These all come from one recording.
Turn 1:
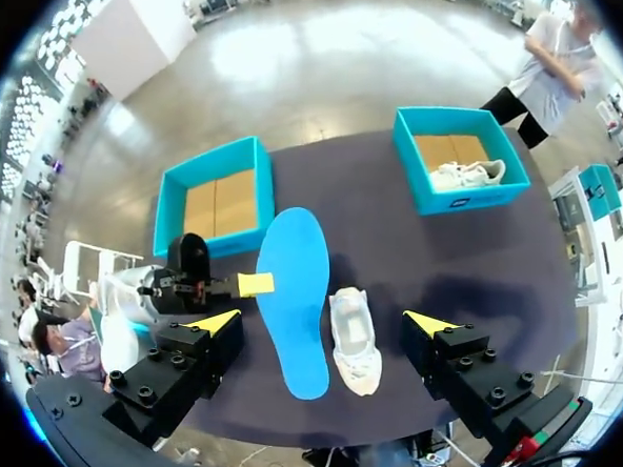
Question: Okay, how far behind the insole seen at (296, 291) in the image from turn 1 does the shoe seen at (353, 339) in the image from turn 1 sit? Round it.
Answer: 20 centimetres

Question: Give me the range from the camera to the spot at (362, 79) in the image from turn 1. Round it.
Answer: 185 centimetres

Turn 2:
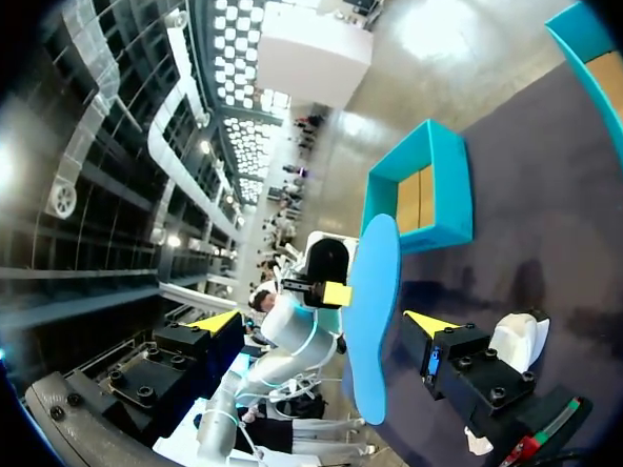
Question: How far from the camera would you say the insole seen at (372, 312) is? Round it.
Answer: 20 centimetres

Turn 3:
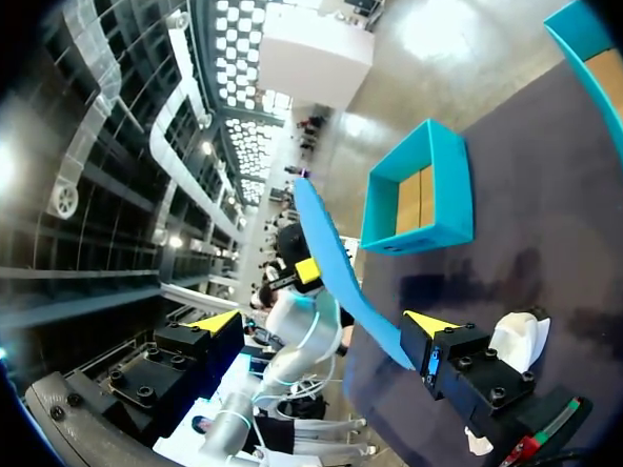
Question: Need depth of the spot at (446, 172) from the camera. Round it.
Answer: 43 centimetres

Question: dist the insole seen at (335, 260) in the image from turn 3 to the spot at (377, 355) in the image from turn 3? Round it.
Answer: 68 centimetres

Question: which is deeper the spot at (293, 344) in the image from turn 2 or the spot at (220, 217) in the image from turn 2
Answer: The spot at (220, 217) in the image from turn 2

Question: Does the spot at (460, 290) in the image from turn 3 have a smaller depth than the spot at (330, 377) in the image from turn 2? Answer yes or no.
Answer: Yes

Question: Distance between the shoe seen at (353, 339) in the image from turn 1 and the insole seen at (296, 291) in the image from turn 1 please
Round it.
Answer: 29 centimetres

